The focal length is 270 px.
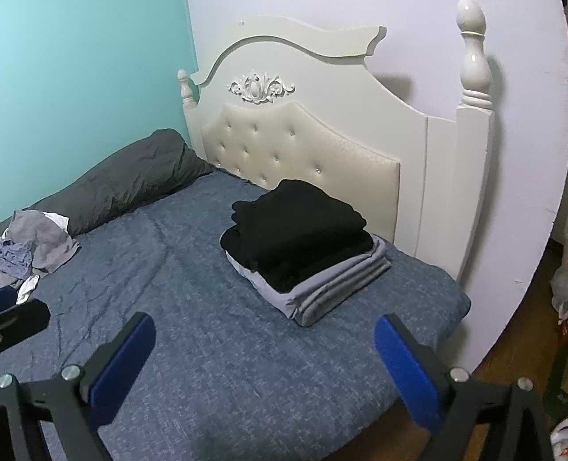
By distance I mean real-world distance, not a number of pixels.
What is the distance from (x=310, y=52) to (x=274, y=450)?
32.70 inches

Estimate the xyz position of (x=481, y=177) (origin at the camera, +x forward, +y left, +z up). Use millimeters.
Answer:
(401, -366, 102)

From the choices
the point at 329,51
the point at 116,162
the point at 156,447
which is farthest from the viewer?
the point at 116,162

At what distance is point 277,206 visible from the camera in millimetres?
548

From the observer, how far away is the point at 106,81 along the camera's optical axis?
1.031 metres

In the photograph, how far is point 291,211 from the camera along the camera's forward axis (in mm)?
518

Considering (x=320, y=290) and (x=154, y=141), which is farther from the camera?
(x=154, y=141)

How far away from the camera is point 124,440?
0.992ft

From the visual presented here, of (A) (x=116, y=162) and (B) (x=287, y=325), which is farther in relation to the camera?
(A) (x=116, y=162)

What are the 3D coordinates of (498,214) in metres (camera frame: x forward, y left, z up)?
(0.472, -0.484, 0.041)

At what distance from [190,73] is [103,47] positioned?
534 mm

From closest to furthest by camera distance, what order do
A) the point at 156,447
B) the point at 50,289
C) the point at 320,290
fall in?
the point at 156,447, the point at 320,290, the point at 50,289

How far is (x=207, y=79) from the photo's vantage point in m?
1.036

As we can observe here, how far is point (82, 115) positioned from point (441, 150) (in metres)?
1.511

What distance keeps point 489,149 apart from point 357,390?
479mm

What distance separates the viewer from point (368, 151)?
2.004 feet

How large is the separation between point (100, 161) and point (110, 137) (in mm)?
140

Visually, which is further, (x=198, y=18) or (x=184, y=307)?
(x=198, y=18)

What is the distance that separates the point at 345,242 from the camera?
1.647 ft

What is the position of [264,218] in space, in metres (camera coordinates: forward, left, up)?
(0.501, 0.037, 0.022)

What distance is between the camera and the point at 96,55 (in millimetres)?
934

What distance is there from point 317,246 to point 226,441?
361 millimetres

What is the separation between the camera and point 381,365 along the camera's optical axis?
39.6 cm
